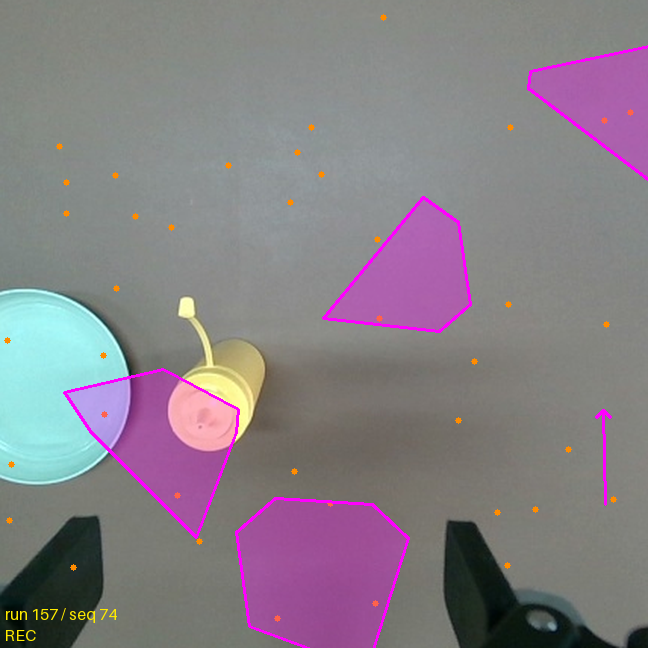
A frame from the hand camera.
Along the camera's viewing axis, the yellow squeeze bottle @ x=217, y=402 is 43.3 centimeters out.
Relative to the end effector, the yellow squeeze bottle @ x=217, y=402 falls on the left.
